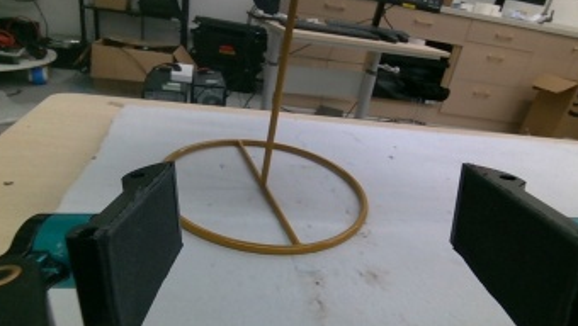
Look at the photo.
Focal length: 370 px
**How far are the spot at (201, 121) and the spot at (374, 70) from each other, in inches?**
It's about 72.7 in.

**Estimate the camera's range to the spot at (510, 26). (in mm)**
Looks like 2799 mm.

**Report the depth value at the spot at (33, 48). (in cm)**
242.6 cm or so.

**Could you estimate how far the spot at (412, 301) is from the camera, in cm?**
I'd estimate 20.6 cm.

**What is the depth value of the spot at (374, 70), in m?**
About 2.090 m.

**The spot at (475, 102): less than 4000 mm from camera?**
Yes

